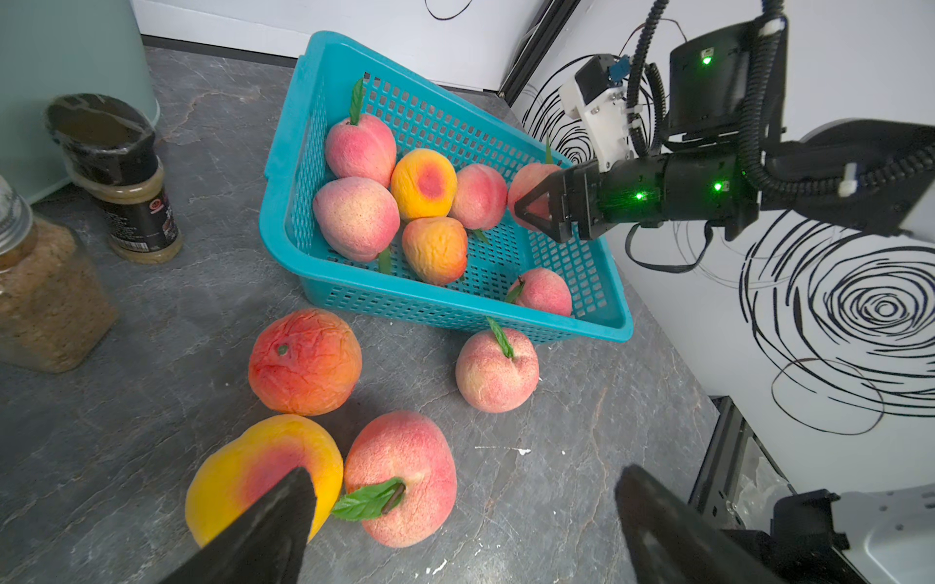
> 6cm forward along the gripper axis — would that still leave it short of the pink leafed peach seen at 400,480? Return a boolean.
true
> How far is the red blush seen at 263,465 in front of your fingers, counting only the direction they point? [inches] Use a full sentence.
Measured along the approach axis, the fingertips are short of the red blush seen at 263,465 by 2.2in.
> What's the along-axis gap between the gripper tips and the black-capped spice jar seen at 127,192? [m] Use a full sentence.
The black-capped spice jar seen at 127,192 lies ahead of the gripper tips, along the gripper axis, by 0.134m.
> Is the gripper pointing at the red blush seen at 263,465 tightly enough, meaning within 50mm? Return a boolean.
false
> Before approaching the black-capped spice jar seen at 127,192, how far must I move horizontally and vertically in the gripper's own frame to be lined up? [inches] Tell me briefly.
It's 7.8in to the left and 2.1in up.
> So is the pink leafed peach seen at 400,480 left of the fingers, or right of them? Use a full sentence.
From the hand's current position, the pink leafed peach seen at 400,480 is to the left.
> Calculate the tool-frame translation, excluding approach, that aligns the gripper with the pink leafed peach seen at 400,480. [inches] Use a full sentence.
It's 1.6in to the left and 4.2in down in the gripper's frame.
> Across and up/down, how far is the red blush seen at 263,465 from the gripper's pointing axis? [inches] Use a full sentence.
It's 4.2in to the left and 2.6in down in the gripper's frame.
